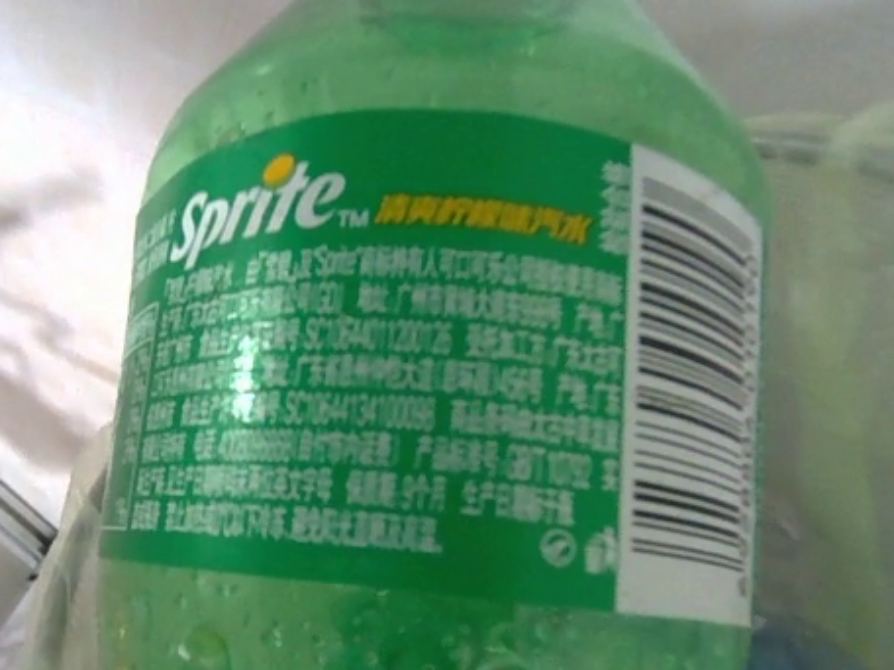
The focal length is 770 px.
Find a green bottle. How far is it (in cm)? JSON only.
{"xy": [430, 535], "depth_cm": 5.7}
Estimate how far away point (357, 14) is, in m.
0.068
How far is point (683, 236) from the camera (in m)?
0.066
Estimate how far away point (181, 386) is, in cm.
6.8
